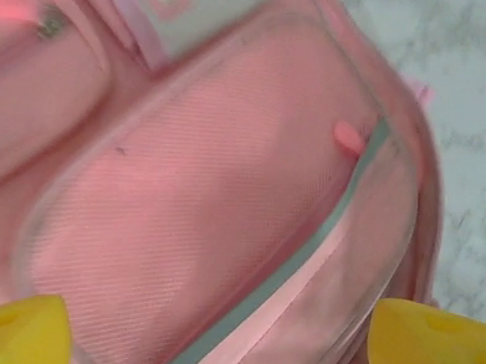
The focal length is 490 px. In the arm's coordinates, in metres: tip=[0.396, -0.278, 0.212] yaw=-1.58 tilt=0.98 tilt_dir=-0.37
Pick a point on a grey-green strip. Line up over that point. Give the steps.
Grey-green strip: pixel (219, 332)
Going straight down, the gripper lands at: (87, 339)
Gap right in the picture ≈ 0.056 m
Gap up in the picture ≈ 0.005 m
Picture right, in the arm's axes = (cos(yaw), sin(yaw)) = (cos(-1.58), sin(-1.58)) = (-0.009, -1.000)
Picture up, in the arm's axes = (-sin(yaw), cos(yaw)) = (1.000, -0.009)
Move = gap right * picture right + gap up * picture up = 0.056 * (-0.009, -1.000) + 0.005 * (1.000, -0.009) = (0.004, -0.056) m
Goal = tip + move = (0.396, -0.278) + (0.004, -0.056) = (0.400, -0.334) m
Distance to move = sqrt(0.004^2 + (-0.056)^2) = 0.056 m
Lined up already (within 0.02 m)? 0.056 >= 0.02, so no
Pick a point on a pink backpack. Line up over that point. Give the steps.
Pink backpack: pixel (106, 93)
Going straight down, the gripper lands at: (87, 339)
Gap right in the picture ≈ -0.004 m
Gap up in the picture ≈ 0.107 m
Picture right, in the arm's axes = (cos(yaw), sin(yaw)) = (cos(-1.58), sin(-1.58)) = (-0.009, -1.000)
Picture up, in the arm's axes = (-sin(yaw), cos(yaw)) = (1.000, -0.009)
Move = gap right * picture right + gap up * picture up = -0.004 * (-0.009, -1.000) + 0.107 * (1.000, -0.009) = (0.107, 0.003) m
Goal = tip + move = (0.396, -0.278) + (0.107, 0.003) = (0.503, -0.275) m
Distance to move = sqrt(0.107^2 + 0.003^2) = 0.107 m
Lined up already (within 0.02 m)? 0.107 >= 0.02, so no
